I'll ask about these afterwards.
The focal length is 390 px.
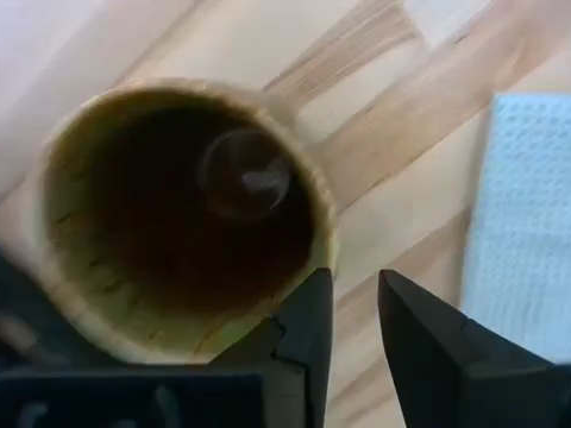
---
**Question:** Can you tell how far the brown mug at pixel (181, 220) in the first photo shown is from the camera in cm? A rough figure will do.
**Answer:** 21 cm.

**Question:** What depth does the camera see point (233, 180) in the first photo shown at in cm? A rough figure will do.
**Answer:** 23 cm.

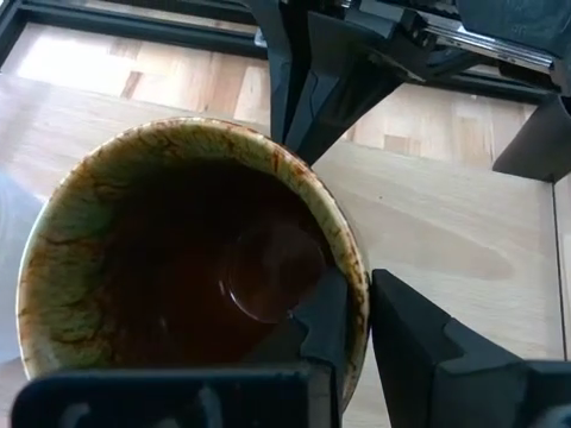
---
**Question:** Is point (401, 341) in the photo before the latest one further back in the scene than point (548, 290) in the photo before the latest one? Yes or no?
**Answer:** No.

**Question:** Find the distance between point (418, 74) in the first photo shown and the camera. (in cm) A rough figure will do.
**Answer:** 21 cm.

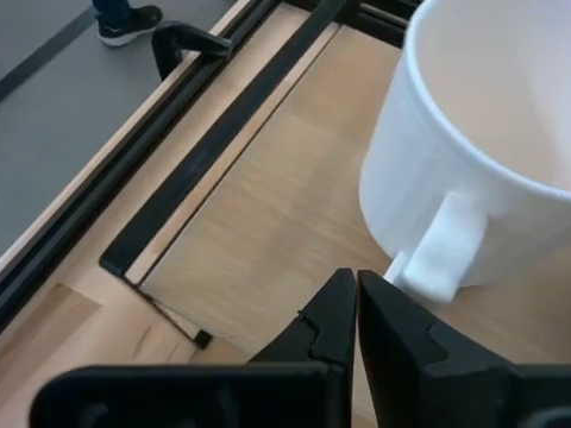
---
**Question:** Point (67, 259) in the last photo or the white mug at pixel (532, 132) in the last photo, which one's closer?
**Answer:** The white mug at pixel (532, 132) in the last photo.

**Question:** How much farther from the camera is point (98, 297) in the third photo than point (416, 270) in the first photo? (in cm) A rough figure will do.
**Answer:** 6 cm.

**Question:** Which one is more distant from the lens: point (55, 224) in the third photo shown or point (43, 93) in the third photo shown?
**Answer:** Point (43, 93) in the third photo shown.

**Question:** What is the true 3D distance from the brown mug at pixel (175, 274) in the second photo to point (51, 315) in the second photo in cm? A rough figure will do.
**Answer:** 5 cm.

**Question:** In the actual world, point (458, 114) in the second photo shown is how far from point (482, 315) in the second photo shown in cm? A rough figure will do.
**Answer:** 32 cm.

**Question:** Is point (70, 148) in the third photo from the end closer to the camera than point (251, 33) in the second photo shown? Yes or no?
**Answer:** Yes.

